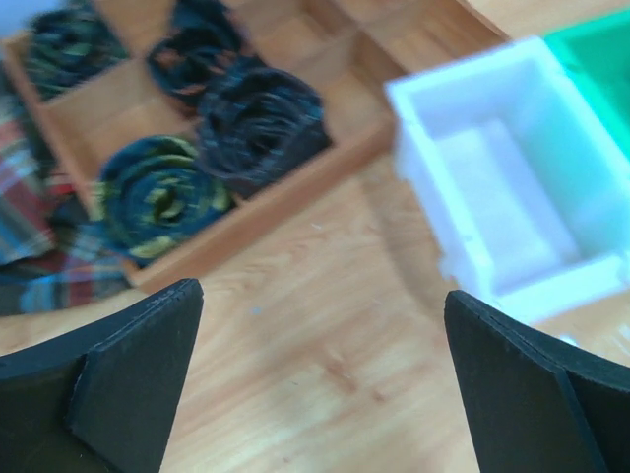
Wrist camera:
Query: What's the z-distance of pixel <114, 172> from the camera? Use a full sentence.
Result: In this image, the depth of pixel <114, 172> is roughly 29.9 cm.
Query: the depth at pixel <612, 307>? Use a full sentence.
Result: Along the camera's viewing axis, pixel <612, 307> is 30.7 cm out.
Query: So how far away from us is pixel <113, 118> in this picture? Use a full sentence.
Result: Pixel <113, 118> sits 37.4 cm from the camera.
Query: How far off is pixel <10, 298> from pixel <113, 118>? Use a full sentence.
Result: The distance of pixel <113, 118> from pixel <10, 298> is about 16.7 cm.
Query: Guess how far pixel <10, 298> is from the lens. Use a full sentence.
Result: In this image, the depth of pixel <10, 298> is roughly 32.0 cm.
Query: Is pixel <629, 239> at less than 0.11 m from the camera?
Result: No.
